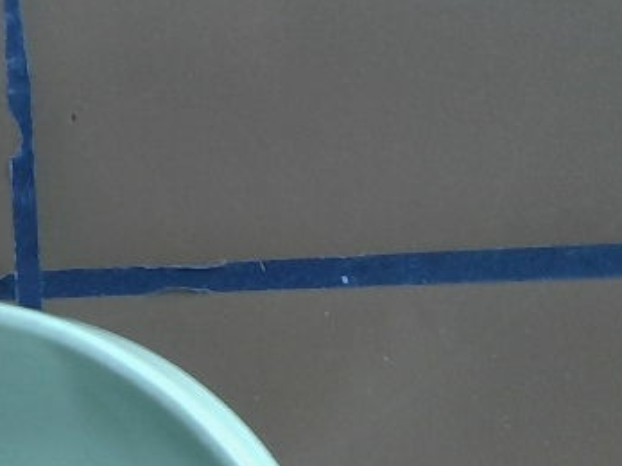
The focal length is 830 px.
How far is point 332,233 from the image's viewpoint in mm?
265

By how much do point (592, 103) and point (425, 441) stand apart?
0.373 feet

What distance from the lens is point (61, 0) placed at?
0.285 meters

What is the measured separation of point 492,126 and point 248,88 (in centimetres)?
7.9

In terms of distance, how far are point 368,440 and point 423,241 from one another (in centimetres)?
6.5

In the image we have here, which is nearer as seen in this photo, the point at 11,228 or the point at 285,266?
the point at 285,266

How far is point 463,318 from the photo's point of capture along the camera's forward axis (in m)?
0.257

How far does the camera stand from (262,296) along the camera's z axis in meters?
0.271

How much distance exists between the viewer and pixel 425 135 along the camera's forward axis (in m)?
0.258

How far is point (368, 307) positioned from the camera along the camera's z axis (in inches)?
10.36

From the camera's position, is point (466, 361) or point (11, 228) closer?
point (466, 361)

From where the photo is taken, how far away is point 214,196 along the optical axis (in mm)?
274

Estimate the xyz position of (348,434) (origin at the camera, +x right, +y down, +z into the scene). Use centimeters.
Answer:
(1.2, 6.4, 26.5)

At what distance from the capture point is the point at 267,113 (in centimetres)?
26.9

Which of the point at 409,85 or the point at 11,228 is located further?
the point at 11,228

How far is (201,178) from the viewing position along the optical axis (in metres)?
0.275

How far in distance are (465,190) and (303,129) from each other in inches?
2.14

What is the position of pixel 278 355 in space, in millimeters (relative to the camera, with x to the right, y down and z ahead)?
(-11, 40, 270)

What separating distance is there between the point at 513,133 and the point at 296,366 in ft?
0.327

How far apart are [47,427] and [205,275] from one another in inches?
3.65

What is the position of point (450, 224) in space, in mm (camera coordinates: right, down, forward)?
(43, -3, 257)
